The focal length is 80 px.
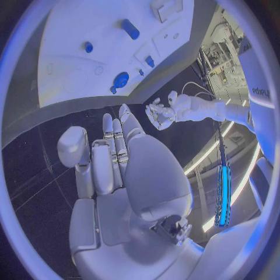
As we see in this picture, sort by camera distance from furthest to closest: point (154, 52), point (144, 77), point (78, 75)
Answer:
point (144, 77), point (154, 52), point (78, 75)

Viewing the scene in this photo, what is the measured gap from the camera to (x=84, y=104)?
0.766 feet

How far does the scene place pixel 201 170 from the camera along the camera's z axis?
218.3cm

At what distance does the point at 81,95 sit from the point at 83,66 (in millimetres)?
88

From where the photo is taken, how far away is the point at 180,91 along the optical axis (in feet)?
2.068

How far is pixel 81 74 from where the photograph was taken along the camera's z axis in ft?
0.436

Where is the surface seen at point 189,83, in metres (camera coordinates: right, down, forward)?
(0.493, -0.419, 0.567)

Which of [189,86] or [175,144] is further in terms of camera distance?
[175,144]

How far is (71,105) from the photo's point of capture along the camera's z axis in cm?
19.0

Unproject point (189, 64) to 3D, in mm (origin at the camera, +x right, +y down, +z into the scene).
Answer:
(442, -510, 460)

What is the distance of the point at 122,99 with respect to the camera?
0.424 m

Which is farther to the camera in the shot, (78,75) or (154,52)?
(154,52)

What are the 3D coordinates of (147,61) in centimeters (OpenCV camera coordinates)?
(3.6, -21.2, 21.3)

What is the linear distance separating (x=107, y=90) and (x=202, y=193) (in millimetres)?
2491

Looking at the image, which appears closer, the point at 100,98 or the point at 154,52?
the point at 154,52

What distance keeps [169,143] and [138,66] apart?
0.863m

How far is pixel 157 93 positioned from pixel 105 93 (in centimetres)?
60.3

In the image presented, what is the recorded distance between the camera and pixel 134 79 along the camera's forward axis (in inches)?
11.96

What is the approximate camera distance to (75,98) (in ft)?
0.591

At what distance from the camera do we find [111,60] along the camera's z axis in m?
0.156

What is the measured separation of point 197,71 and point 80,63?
2.863 ft

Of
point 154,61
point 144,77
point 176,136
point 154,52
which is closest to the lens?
point 154,52

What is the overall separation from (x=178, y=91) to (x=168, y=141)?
0.502 m
